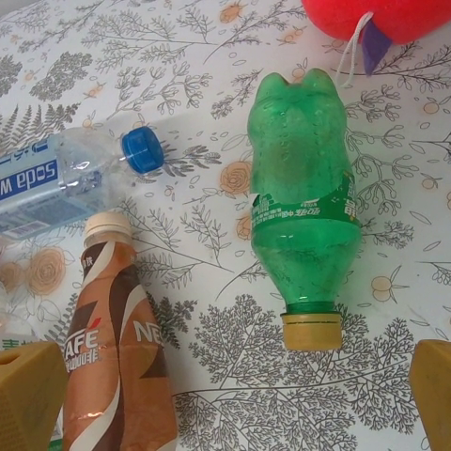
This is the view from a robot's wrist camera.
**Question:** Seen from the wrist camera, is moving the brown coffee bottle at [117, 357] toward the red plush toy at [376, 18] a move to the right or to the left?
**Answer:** right

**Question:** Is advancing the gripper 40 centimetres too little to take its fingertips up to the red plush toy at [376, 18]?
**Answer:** No.

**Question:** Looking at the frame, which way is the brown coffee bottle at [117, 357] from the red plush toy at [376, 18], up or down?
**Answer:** down

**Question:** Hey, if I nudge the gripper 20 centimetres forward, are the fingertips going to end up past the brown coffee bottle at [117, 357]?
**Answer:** Yes.

